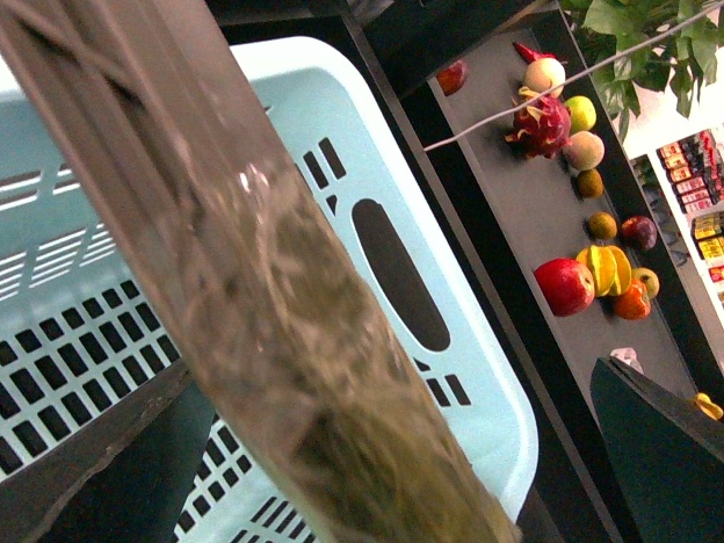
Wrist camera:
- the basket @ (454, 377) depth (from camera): 12.2 in
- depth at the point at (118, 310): 12.8 in
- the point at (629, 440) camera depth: 3.4 in
